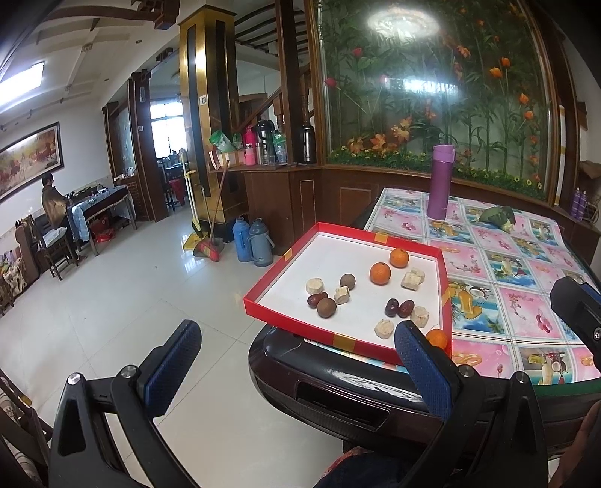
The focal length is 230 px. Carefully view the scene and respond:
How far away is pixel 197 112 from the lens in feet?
5.78

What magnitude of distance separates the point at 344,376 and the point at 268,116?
2185mm

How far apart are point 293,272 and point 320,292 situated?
6.7 cm

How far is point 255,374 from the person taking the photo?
0.26 metres

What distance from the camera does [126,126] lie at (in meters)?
2.71

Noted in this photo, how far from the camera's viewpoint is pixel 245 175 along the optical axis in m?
1.75

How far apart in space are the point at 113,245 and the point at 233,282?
236.4 centimetres

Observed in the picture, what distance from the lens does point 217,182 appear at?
1.99m

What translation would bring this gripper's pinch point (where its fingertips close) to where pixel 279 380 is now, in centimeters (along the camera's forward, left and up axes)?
(11.0, 2.2, -11.2)

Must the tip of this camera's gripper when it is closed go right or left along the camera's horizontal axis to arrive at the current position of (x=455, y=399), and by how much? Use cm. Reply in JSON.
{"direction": "right", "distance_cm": 5.1}

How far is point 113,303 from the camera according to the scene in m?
1.51

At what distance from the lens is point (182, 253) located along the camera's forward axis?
7.184 feet

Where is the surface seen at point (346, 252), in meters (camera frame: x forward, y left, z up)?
(0.431, -0.091, 0.004)

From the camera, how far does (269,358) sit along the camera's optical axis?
0.26 metres

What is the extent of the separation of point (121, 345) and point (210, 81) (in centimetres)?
227.2

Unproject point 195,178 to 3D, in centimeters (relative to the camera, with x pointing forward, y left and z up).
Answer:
(209.2, 104.1, 76.7)

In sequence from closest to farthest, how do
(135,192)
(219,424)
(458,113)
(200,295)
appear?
(219,424)
(458,113)
(200,295)
(135,192)

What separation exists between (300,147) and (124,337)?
1926 millimetres

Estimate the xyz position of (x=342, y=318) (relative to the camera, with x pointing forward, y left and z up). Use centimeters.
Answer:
(29.0, -5.8, -8.4)

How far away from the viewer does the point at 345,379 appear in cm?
21.9

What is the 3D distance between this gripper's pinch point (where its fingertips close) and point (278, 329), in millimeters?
168

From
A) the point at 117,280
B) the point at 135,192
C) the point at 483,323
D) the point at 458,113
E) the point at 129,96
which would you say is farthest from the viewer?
the point at 135,192

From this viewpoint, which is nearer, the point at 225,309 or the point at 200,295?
the point at 225,309

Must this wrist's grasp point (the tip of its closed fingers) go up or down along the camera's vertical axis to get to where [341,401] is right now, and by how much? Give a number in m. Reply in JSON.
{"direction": "down", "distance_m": 0.122}

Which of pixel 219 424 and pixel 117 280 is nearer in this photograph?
pixel 219 424

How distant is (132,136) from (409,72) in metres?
3.71

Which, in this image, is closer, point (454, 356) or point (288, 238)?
point (454, 356)
